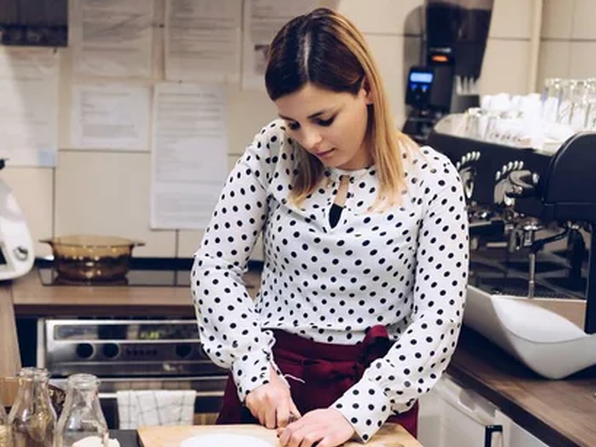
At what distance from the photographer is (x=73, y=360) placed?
274 centimetres

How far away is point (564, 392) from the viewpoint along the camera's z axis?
7.17ft

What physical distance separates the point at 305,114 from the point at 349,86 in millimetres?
82

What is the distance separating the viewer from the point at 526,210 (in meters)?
2.20

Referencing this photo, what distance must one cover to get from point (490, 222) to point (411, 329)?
0.71 metres

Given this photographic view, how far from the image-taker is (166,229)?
3.22 metres

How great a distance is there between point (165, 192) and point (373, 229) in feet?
4.53

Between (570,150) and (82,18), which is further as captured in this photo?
(82,18)

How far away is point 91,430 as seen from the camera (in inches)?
57.3

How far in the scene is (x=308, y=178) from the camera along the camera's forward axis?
6.42ft

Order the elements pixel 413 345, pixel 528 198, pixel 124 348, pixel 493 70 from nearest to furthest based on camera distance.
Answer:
pixel 413 345
pixel 528 198
pixel 124 348
pixel 493 70

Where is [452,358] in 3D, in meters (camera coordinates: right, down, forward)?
(0.32, 0.28, 2.42)

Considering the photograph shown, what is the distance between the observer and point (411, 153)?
1.94 m

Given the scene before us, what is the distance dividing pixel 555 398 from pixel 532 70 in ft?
4.67

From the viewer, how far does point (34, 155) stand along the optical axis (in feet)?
10.2

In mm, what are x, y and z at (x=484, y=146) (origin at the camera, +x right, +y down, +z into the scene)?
(389, -161, 2447)

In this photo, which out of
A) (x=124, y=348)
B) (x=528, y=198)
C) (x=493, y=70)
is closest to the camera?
(x=528, y=198)

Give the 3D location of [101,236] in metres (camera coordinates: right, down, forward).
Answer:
(-0.53, 0.04, 3.15)

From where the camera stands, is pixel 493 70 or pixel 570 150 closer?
pixel 570 150

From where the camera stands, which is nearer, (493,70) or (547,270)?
(547,270)

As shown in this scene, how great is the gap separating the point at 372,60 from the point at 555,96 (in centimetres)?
74

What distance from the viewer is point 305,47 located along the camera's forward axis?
1.80 metres

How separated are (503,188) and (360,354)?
1.90ft
